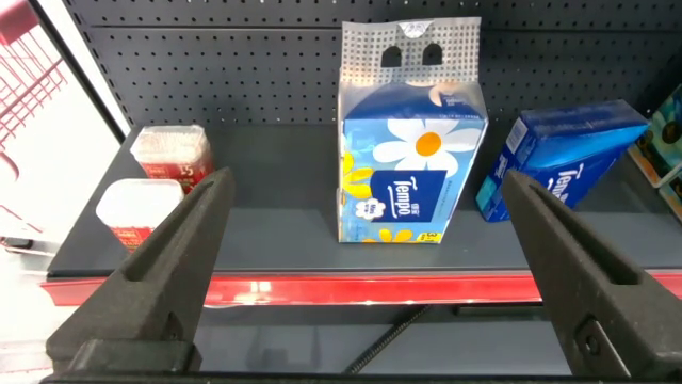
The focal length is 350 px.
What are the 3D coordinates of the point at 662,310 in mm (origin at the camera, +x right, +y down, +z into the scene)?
(64, 24, 71)

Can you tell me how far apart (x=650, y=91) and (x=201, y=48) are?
0.73 meters

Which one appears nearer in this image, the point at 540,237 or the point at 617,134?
the point at 540,237

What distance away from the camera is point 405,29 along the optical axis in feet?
1.03

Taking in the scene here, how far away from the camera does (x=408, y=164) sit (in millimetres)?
361

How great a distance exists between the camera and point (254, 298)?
447mm

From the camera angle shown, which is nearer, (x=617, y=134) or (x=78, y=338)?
(x=78, y=338)

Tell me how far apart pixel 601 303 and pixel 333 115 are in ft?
1.86

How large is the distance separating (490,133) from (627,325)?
596 millimetres

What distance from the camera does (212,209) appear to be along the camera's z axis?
10.8 cm

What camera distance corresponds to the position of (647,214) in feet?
1.71

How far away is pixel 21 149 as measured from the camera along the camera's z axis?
0.47 m

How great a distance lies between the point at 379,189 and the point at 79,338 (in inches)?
13.22

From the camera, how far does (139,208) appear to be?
397mm

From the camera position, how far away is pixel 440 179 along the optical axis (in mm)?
379

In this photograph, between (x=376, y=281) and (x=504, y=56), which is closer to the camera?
(x=376, y=281)

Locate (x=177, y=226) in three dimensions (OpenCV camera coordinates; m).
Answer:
(-0.044, 0.009, 0.095)
